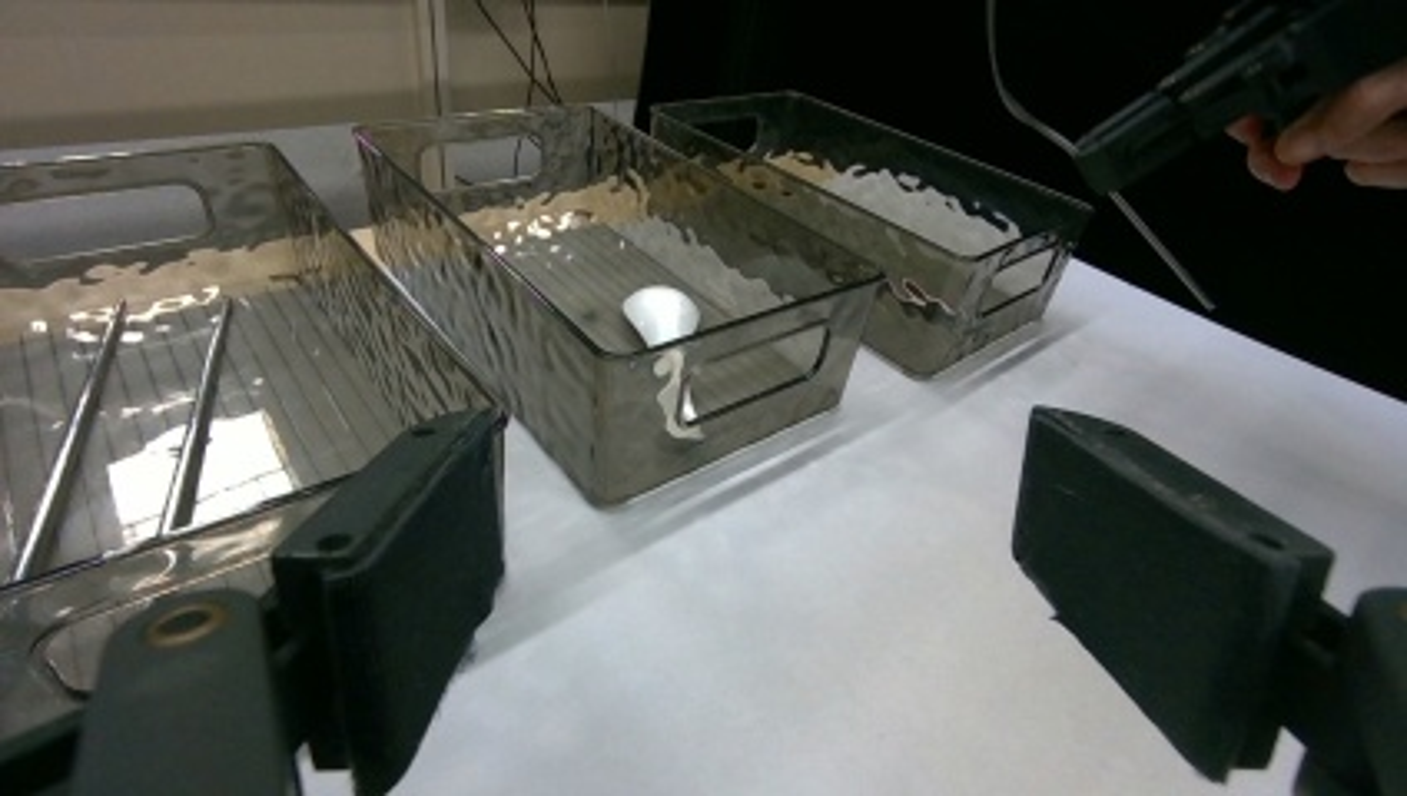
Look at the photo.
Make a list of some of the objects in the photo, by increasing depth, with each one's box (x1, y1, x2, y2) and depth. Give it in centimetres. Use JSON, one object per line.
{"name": "silver metal chopstick", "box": [10, 298, 126, 580], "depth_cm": 26.2}
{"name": "silver metal chopstick", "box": [156, 298, 236, 537], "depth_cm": 26.3}
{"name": "clear gray plastic basket", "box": [0, 143, 501, 743], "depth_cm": 33.1}
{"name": "white plastic spoon", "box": [624, 285, 700, 421], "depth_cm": 38.3}
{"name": "clear gray plastic basket", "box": [355, 106, 883, 504], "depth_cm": 47.1}
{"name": "clear gray plastic basket", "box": [650, 93, 1092, 378], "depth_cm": 50.9}

